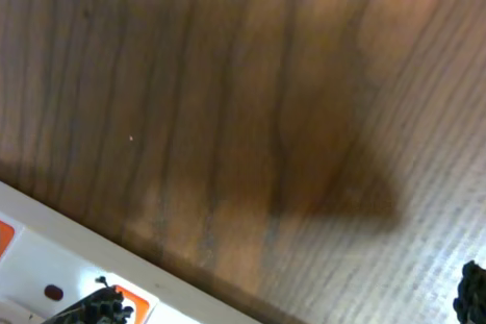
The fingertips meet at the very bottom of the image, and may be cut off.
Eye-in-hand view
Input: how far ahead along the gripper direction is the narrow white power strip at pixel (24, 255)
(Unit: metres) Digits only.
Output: 0.023
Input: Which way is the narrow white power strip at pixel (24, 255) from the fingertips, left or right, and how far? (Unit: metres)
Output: left by 0.088
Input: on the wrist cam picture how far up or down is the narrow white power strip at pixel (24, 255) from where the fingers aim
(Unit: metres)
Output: up by 0.001
